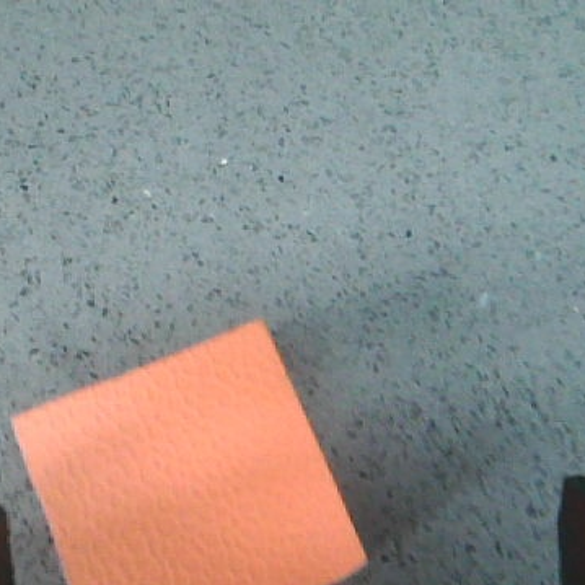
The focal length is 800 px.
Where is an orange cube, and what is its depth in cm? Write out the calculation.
Location: (194, 509)
Edge pixels: (61, 553), (318, 447)
Size in the image = √((318 − 61)² + (553 − 447)²) = 278 px
True size ≈ 5.8 cm
Depth = focal length × true size / size in the image = 800 × 5.8 / 278 = 16.7 cm
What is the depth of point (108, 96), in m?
0.273
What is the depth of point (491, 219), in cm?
26.4
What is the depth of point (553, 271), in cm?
25.8
